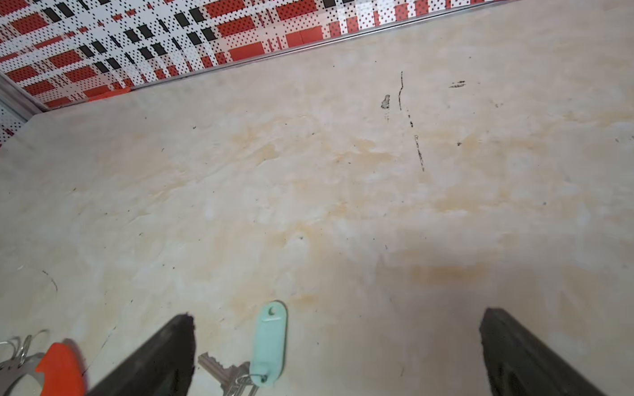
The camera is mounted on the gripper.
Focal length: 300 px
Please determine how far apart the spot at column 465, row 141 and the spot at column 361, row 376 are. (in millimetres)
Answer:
191 millimetres
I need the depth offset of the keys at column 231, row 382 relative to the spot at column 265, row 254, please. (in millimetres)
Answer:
-48 millimetres
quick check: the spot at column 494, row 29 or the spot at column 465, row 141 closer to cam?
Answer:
the spot at column 465, row 141
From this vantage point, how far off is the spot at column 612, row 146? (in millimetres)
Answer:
207 millimetres
